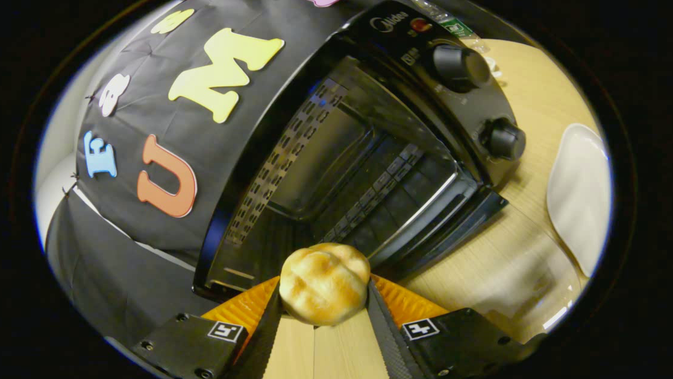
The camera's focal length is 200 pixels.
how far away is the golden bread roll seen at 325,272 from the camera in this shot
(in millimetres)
113 mm

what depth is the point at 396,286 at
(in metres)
0.109 m

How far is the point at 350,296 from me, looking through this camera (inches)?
4.0 in

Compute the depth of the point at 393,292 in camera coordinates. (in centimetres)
10.2 cm

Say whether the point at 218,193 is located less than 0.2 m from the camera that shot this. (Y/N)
N

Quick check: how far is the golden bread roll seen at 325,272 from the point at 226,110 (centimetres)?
56.7 cm

